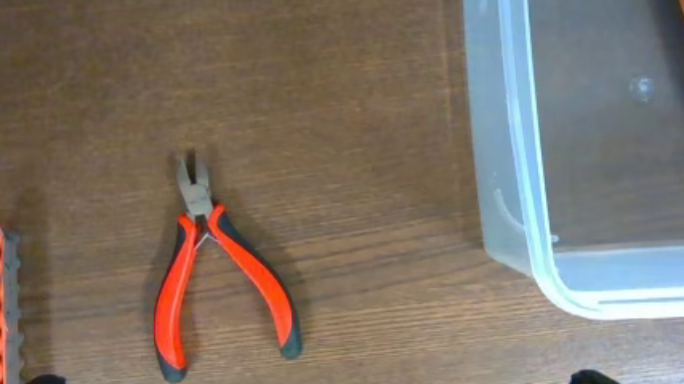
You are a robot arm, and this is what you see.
| camera range to the point at [683, 207] (m) | 0.27 |
| the point at [476, 116] depth estimate (m) | 0.26 |
| depth reading for the point at [128, 90] (m) | 0.27 |
| 3D dist the point at [367, 269] to the point at [476, 116] (m) | 0.09 |
| depth of the point at [417, 108] (m) | 0.27 |
| camera range to the point at [367, 269] (m) | 0.26 |
| camera range to the point at [671, 104] (m) | 0.27 |
| the point at [676, 92] z-depth (m) | 0.27 |
